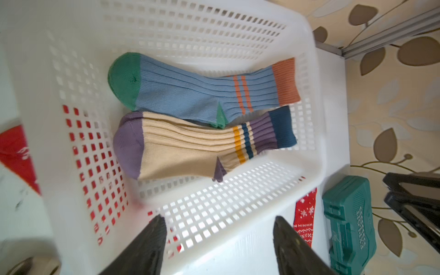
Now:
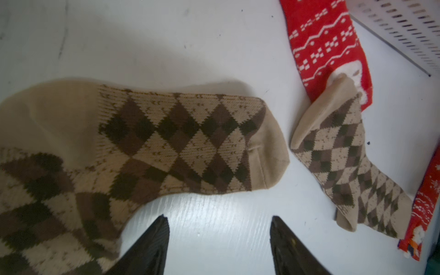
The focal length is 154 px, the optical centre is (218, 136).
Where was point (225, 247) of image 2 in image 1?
out of view
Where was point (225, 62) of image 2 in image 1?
out of view
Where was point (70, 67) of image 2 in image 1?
out of view
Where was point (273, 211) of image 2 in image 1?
out of view
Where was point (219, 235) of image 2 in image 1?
out of view
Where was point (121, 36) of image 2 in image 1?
out of view
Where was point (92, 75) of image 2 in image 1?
out of view
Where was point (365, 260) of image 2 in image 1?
out of view
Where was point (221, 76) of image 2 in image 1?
out of view
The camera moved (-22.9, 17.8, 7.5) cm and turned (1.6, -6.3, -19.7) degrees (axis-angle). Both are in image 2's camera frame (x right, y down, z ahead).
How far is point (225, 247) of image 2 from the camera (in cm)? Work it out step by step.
Match in image 1: out of view, so can't triangulate
Depth by eye ≈ 14.0 cm
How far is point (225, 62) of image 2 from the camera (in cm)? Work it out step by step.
Match in image 1: out of view, so can't triangulate
Depth by eye ≈ 12.0 cm
